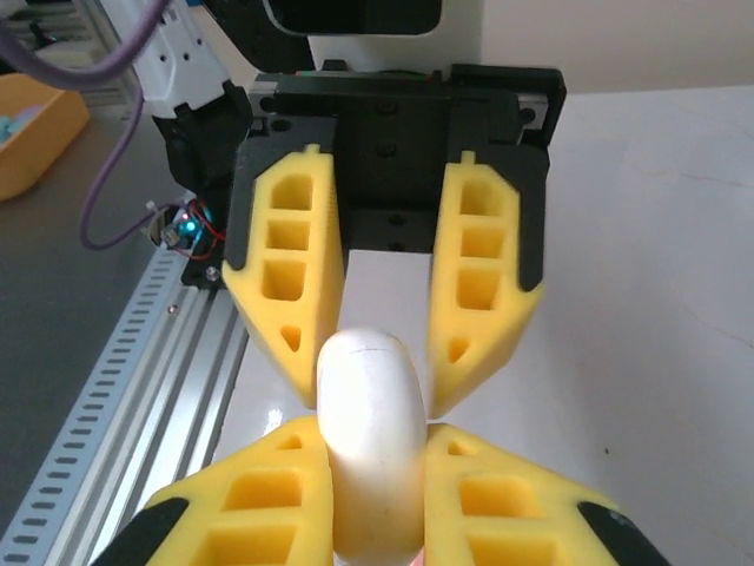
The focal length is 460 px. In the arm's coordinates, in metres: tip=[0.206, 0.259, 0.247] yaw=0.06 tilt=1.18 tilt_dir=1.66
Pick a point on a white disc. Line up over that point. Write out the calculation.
White disc: pixel (371, 435)
Spot straight below the gripper: (381, 449)
Offset right in the image ~ 0.000 m
Offset up in the image ~ -0.005 m, after correcting for the viewing angle (in raw pixels, the point is above the landing spot)
Image right, in the arm's axes = (cos(yaw), sin(yaw)) = (cos(0.06), sin(0.06)) = (0.998, 0.060)
Image up, in the arm's axes = (-sin(yaw), cos(yaw)) = (-0.060, 0.998)
Move = offset right * image right + offset up * image up = 0.000 * (0.998, 0.060) + (-0.005) * (-0.060, 0.998) = (0.000, -0.005) m
Goal = tip + move = (0.206, 0.259) + (0.000, -0.005) = (0.206, 0.254) m
Length of the move = sqrt(0.000**2 + (-0.005)**2) = 0.005 m
Lined up before the move (within 0.02 m)? 0.005 < 0.02, so yes
